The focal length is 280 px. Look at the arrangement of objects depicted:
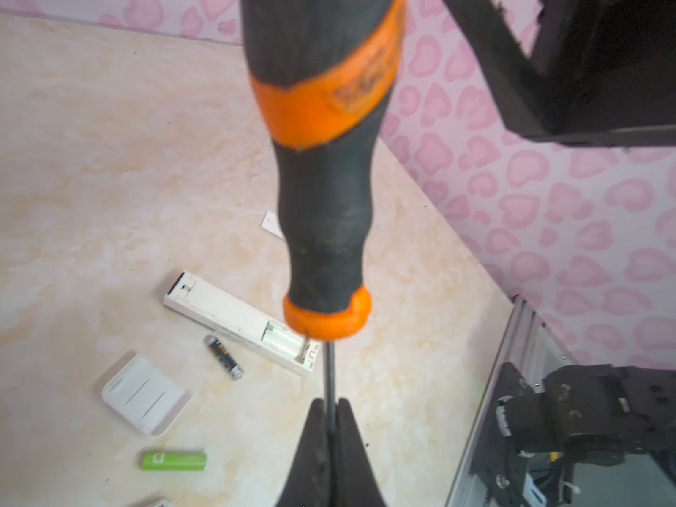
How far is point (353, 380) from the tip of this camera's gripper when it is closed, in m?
0.245

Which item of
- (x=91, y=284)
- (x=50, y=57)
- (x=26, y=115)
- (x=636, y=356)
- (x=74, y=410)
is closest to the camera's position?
(x=74, y=410)

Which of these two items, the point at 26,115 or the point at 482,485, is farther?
the point at 482,485

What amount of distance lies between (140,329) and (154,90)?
1.019ft

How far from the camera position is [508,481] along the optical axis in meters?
0.359

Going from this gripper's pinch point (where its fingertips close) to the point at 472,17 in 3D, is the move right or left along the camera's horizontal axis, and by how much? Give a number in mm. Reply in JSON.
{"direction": "right", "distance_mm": 47}

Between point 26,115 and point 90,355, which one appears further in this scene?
point 26,115

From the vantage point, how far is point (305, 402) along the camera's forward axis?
11.13 inches

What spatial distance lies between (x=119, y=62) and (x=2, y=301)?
32.1 cm

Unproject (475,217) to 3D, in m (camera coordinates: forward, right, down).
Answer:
(0.656, 0.311, -0.076)

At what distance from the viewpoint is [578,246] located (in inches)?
22.27

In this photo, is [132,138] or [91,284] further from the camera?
[132,138]

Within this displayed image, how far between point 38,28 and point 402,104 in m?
0.617

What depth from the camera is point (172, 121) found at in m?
0.364

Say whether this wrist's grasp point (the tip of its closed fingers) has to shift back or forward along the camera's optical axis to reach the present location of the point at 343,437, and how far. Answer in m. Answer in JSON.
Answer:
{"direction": "back", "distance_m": 0.020}

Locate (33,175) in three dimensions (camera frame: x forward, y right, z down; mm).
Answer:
(249, -280, -67)

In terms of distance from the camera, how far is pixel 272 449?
24.8 cm

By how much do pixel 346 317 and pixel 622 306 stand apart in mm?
725

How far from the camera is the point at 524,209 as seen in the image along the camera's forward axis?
597 mm

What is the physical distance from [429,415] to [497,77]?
356 mm

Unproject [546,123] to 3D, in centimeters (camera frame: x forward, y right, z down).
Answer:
(11.3, 8.1, -4.7)

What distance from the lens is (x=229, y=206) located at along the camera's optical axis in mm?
348

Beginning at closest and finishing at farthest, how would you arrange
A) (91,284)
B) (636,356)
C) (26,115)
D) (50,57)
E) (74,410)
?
(74,410), (91,284), (26,115), (50,57), (636,356)

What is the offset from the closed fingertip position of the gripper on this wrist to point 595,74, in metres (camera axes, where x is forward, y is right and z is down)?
(0.014, 0.099, -0.113)

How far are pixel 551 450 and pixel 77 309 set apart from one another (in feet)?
1.704

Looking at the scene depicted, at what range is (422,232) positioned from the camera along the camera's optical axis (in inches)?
21.99

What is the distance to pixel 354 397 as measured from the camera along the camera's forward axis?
1.028 ft
